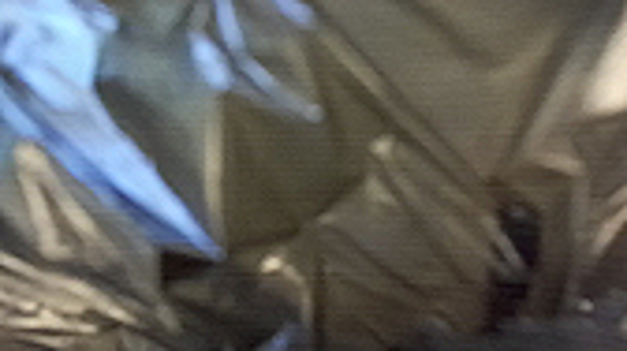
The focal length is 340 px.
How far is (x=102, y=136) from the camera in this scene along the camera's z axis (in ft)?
0.495

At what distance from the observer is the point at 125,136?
0.496ft

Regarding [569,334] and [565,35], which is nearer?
[569,334]

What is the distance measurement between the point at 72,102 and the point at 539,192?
21.1 cm

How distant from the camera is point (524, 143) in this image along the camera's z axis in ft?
0.485

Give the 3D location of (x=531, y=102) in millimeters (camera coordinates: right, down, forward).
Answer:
(114, -38, 177)

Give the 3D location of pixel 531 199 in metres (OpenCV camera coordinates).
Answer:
(0.097, 0.011, 0.150)

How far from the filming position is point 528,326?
0.427 feet

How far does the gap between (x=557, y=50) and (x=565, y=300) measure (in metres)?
0.123

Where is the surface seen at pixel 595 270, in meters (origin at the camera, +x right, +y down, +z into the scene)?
(0.129, 0.044, 0.155)

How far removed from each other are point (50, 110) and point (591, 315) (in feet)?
0.816

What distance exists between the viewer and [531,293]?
0.157m

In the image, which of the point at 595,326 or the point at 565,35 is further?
the point at 565,35

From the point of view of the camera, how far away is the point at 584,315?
0.141 meters

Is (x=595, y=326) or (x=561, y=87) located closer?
(x=595, y=326)

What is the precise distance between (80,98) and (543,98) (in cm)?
22.6

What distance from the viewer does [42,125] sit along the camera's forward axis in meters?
0.151

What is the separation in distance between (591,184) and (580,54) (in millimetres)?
73

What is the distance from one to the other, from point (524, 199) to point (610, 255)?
0.050m

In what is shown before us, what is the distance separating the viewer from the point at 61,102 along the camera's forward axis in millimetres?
153

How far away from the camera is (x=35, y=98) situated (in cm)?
15.5
